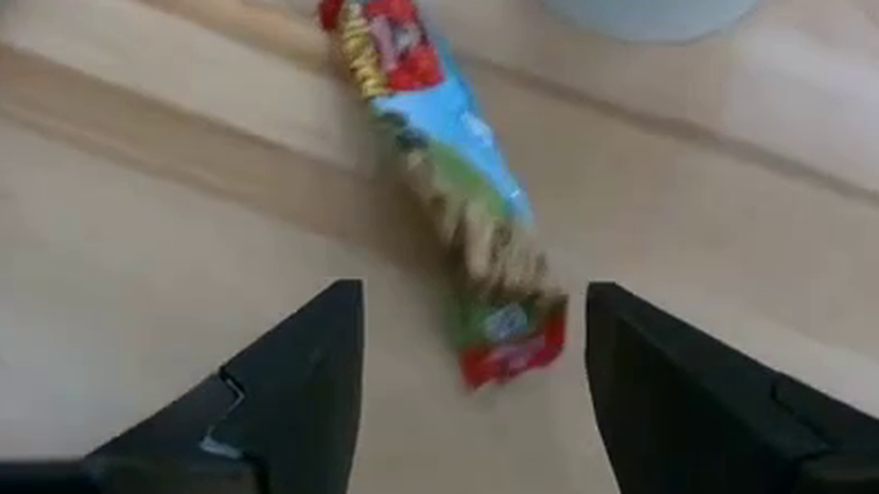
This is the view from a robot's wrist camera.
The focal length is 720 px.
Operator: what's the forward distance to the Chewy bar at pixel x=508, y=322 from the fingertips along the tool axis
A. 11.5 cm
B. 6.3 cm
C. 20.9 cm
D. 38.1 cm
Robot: B
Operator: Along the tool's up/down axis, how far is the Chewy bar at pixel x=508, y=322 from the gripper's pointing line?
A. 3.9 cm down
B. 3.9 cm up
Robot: A
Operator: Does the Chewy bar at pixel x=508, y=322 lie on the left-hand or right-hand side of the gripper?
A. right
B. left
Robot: A
